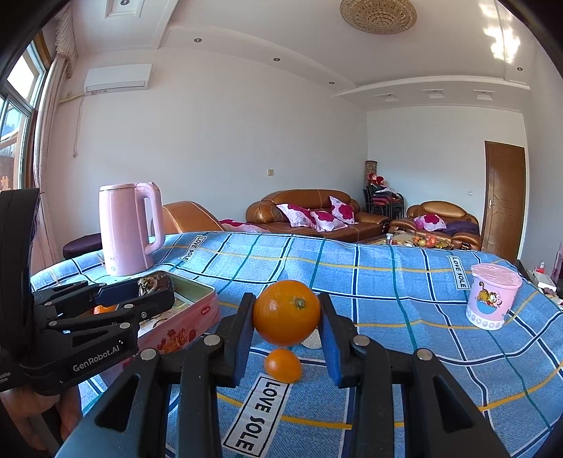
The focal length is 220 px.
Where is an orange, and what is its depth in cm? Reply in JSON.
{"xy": [286, 314], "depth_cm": 9.4}
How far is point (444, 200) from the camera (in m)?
3.09
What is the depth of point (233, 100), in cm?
227.7
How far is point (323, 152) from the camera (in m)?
3.40
